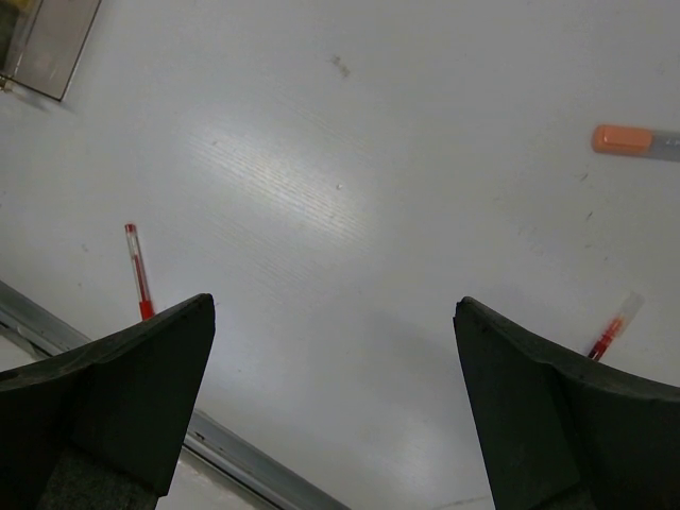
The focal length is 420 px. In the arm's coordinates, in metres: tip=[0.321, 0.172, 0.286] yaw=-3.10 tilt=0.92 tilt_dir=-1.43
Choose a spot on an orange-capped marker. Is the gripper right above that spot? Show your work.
Orange-capped marker: pixel (622, 140)
Spot straight below the gripper: (379, 282)
Error right in the picture ≈ 0.222 m
Error up in the picture ≈ 0.130 m
Picture right, in the arm's axes = (cos(yaw), sin(yaw)) = (cos(-3.10), sin(-3.10)) = (-0.999, -0.042)
Picture up, in the arm's axes = (-sin(yaw), cos(yaw)) = (0.042, -0.999)
Move = error right · picture right + error up · picture up = 0.222 · (-0.999, -0.042) + 0.130 · (0.042, -0.999) = (-0.216, -0.139) m
New position = tip + move = (0.321, 0.172) + (-0.216, -0.139) = (0.105, 0.033) m
Distance to move = √((-0.216)² + (-0.139)²) = 0.257 m
Lined up (within 0.02 m)? 0.257 ≥ 0.02, so no
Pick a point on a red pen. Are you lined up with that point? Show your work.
Red pen: pixel (133, 241)
Spot straight below the gripper: (379, 282)
Error right in the picture ≈ -0.263 m
Error up in the picture ≈ 0.042 m
Picture right, in the arm's axes = (cos(yaw), sin(yaw)) = (cos(-3.10), sin(-3.10)) = (-0.999, -0.042)
Picture up, in the arm's axes = (-sin(yaw), cos(yaw)) = (0.042, -0.999)
Move = error right · picture right + error up · picture up = -0.263 · (-0.999, -0.042) + 0.042 · (0.042, -0.999) = (0.265, -0.031) m
New position = tip + move = (0.321, 0.172) + (0.265, -0.031) = (0.586, 0.141) m
Distance to move = √(0.265² + (-0.031)²) = 0.267 m
Lined up (within 0.02 m)? 0.267 ≥ 0.02, so no
